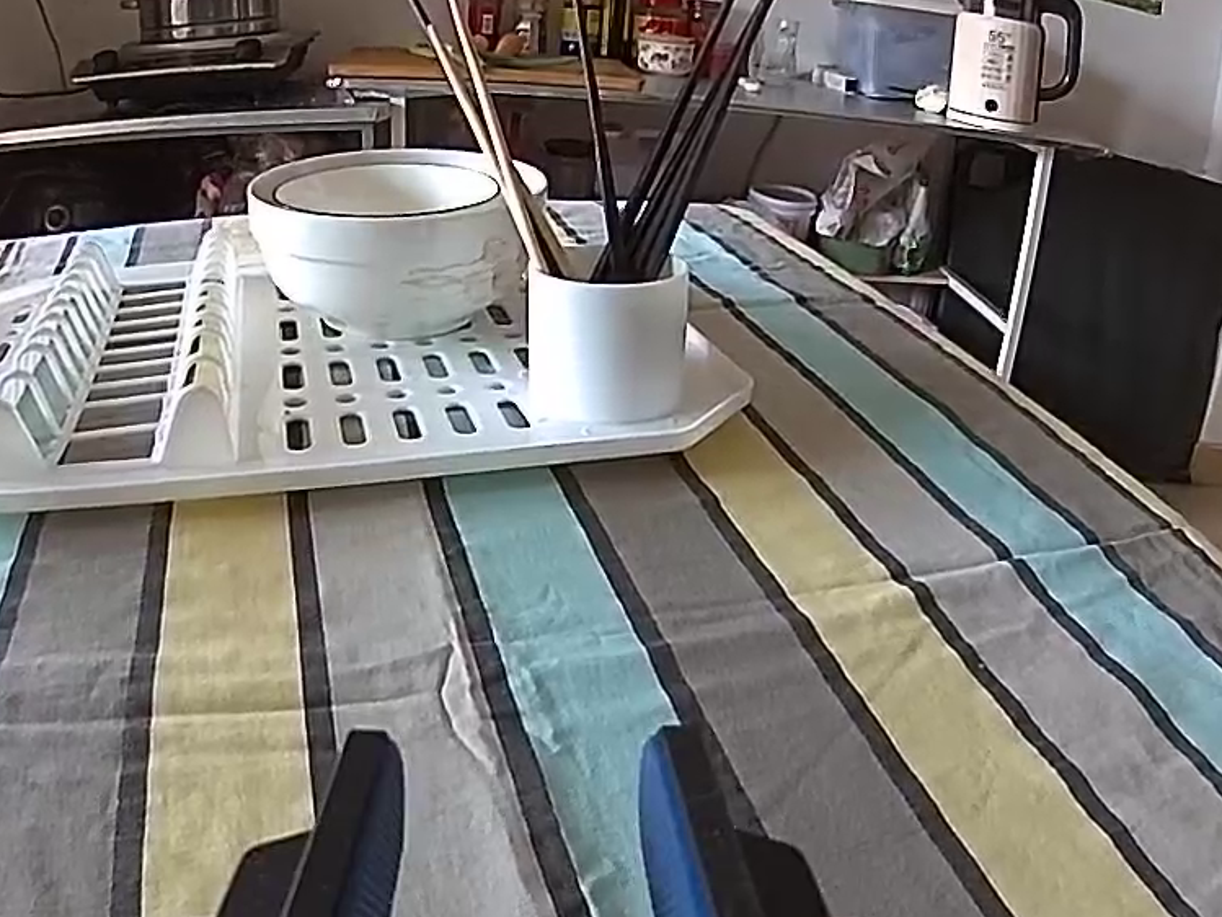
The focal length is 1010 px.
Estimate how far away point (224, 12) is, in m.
1.355
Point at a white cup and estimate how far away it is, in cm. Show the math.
Location: (607, 345)
Opposite edges: (527, 336), (686, 336)
Size in the image = 686 − 527 = 159 px
Real size ≈ 6.5 cm
Distance = focal length × real size / size in the image = 1010 × 6.5 / 159 = 41.3 cm
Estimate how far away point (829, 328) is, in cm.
55.8
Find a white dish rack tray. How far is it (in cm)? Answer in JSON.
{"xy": [82, 389], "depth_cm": 43.6}
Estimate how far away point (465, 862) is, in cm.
22.8
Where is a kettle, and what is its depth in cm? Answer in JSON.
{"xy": [997, 72], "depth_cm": 128.4}
